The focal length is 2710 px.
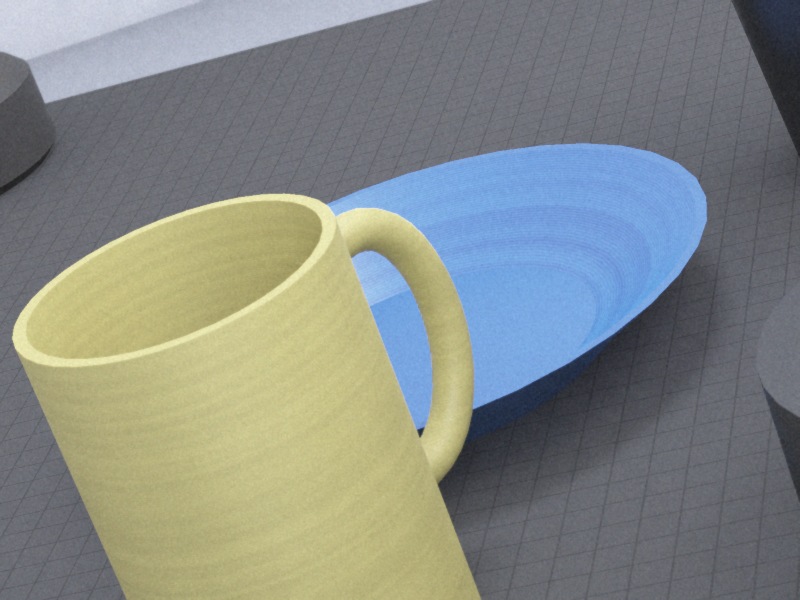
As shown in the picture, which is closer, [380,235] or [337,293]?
[337,293]

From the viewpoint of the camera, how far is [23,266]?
3.007 feet

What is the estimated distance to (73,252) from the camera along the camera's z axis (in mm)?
913

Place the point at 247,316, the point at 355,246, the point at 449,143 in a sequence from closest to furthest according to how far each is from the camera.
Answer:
the point at 247,316, the point at 355,246, the point at 449,143

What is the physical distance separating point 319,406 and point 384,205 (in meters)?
0.247

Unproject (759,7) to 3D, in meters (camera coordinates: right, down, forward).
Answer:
(0.098, -0.080, 0.740)

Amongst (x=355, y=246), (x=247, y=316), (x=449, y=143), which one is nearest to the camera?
(x=247, y=316)

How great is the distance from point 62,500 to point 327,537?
194mm

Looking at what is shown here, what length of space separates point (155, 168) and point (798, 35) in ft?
0.976

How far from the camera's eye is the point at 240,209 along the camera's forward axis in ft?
1.977

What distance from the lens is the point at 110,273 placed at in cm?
60.5

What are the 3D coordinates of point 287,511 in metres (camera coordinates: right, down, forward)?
(-0.023, 0.044, 0.559)

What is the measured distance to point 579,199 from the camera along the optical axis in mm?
768

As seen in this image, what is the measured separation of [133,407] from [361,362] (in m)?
0.050

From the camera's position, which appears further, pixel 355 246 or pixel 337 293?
pixel 355 246

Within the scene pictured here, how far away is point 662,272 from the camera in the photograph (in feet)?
2.289

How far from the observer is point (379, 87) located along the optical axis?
3.142 feet

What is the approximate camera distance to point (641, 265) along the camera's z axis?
72.3 cm

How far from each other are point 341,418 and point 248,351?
0.092 ft

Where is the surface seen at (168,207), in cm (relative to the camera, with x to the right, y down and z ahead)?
(-7.9, -3.1, 92.1)

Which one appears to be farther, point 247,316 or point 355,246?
point 355,246

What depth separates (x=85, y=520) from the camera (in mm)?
726

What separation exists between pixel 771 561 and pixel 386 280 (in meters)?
0.219
